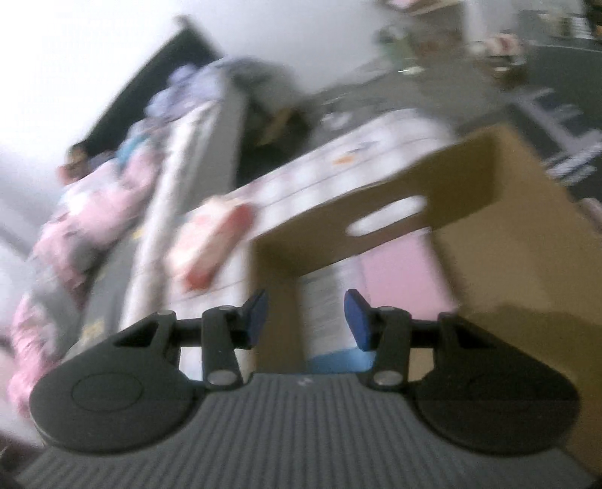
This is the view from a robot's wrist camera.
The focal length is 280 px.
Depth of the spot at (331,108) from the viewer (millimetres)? Measured from the camera, the spot at (331,108) is 1467 mm away.
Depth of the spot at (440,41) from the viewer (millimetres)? Measured from the camera, the spot at (440,41) is 1042 mm away.
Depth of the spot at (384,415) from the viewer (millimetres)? Measured from the camera, the spot at (384,415) is 44 mm away.
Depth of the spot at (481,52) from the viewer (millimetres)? Measured from the camera, the spot at (481,52) is 914 mm away.
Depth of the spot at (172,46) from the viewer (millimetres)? Measured from the camera, the spot at (172,46) is 1272 mm away.
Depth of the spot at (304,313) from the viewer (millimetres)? Measured from the camera, the spot at (304,313) is 312 mm away.
